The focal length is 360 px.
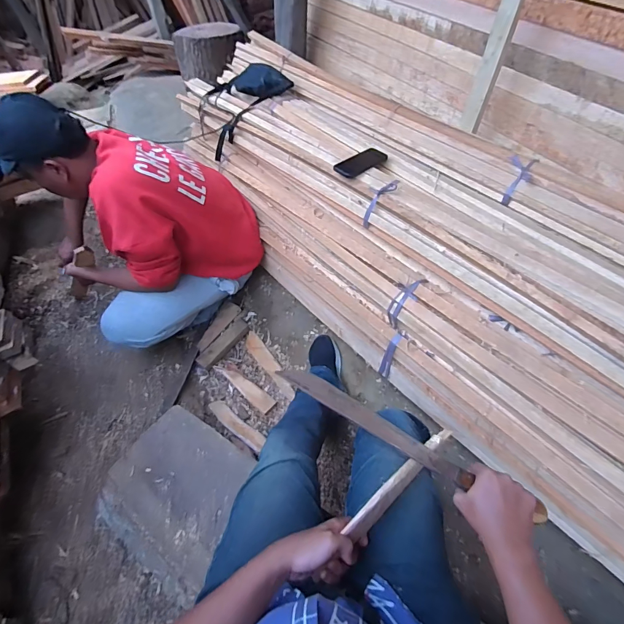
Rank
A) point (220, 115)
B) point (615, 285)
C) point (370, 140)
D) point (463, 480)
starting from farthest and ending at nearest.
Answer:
point (220, 115) > point (370, 140) > point (615, 285) > point (463, 480)

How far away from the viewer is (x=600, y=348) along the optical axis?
26.71 inches

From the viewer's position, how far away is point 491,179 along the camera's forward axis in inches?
38.11

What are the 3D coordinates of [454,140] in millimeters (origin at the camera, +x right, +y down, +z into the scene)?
(413, -497, 1059)

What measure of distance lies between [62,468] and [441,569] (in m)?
1.094

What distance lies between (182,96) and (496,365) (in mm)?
1720

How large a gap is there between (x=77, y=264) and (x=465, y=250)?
113.8cm

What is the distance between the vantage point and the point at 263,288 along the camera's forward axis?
1.446m

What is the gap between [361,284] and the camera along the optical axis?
106.6 cm

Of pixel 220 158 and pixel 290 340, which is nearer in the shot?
pixel 290 340

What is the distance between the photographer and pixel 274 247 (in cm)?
133.2

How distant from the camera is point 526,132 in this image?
1055 millimetres

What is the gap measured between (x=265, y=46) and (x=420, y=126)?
0.973m

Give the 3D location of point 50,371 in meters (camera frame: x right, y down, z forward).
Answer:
(-0.945, 0.214, 1.318)

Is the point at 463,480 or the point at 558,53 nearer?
the point at 463,480

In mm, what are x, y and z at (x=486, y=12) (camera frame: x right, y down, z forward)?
(499, -854, 1040)

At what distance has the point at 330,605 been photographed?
1.312ft

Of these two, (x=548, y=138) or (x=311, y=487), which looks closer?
(x=311, y=487)

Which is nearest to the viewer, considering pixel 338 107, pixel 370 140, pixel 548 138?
pixel 548 138

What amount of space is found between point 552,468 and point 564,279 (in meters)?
0.388

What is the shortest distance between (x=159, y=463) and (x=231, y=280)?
2.043ft

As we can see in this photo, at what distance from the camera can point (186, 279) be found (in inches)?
47.54

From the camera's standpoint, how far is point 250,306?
1448mm
